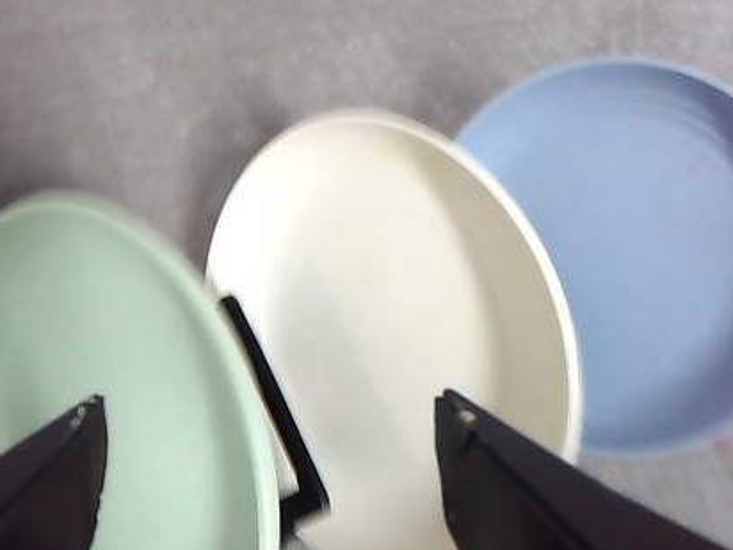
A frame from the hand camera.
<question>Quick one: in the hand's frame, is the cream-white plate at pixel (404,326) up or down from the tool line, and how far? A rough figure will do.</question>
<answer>down by 3 in</answer>
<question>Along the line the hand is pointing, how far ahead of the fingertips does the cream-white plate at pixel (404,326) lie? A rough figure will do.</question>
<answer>8 in</answer>
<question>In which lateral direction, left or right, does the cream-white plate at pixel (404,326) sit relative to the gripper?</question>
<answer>right</answer>
